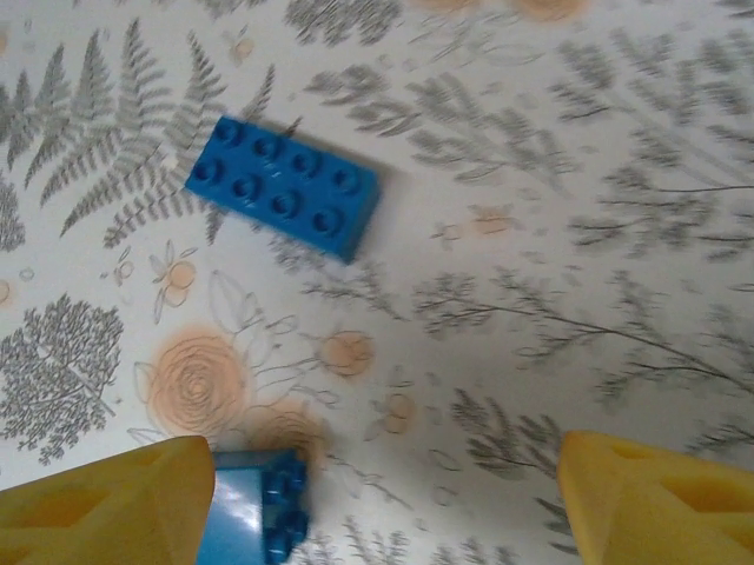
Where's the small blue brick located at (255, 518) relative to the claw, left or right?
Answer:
left
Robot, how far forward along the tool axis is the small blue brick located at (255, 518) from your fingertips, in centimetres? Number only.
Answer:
2.0
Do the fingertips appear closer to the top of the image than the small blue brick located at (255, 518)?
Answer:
yes
